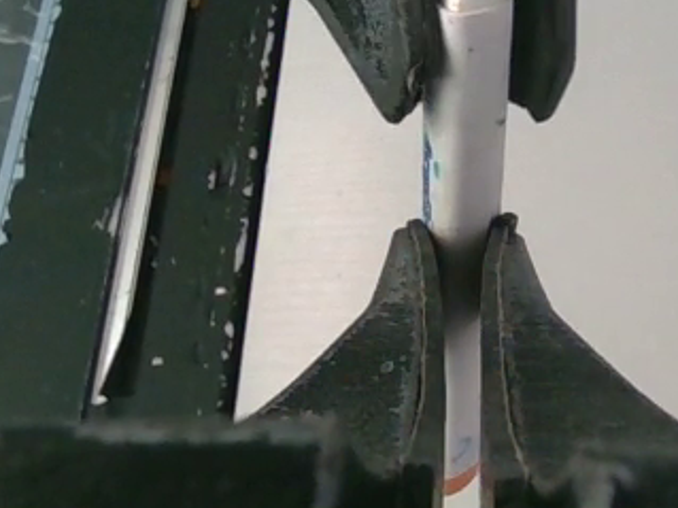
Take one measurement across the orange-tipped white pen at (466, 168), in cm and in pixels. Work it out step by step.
True size ≈ 1.2 cm
Edge pixels: (423, 166), (502, 171)
Size in pixels = √((502 − 423)² + (171 − 166)²) = 79 px
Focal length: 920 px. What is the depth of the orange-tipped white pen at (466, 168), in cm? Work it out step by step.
Distance = focal length × true size ÷ size in pixels = 920 × 1.2 ÷ 79 = 14.0 cm
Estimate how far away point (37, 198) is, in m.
0.425
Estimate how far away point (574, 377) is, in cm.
9.0
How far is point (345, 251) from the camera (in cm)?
39.4
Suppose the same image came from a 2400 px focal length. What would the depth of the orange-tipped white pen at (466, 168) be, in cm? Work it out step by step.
Distance = focal length × true size ÷ size in pixels = 2400 × 1.2 ÷ 79 = 36.5 cm
